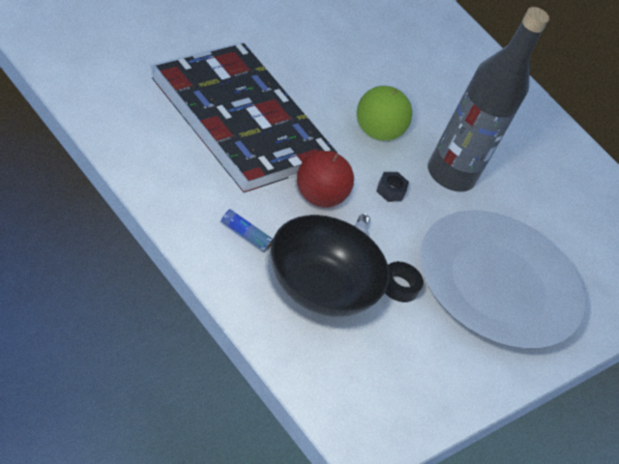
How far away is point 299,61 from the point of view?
86.49 inches

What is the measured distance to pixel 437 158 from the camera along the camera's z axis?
6.884ft

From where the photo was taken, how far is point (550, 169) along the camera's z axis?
7.256 feet

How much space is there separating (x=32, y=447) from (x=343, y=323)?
1038 mm

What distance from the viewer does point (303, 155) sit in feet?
6.65

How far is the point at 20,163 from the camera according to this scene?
10.399 ft

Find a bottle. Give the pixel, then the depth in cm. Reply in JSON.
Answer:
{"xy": [486, 109], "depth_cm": 200.2}

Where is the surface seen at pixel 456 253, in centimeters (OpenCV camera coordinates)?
(19.9, 3.0, 201.9)

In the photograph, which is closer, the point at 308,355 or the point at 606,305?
the point at 308,355

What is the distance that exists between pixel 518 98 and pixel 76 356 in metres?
1.23

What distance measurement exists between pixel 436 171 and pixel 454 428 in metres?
0.43

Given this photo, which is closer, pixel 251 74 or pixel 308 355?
pixel 308 355

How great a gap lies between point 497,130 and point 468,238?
15.4 centimetres

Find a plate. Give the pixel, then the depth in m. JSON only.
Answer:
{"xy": [502, 278], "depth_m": 2.016}

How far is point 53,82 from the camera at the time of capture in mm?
2004

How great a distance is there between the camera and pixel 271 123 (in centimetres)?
204.9

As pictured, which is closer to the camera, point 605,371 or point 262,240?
point 262,240

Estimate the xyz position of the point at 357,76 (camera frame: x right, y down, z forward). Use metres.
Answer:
(0.071, -0.231, 2.215)

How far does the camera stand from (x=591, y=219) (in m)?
2.16
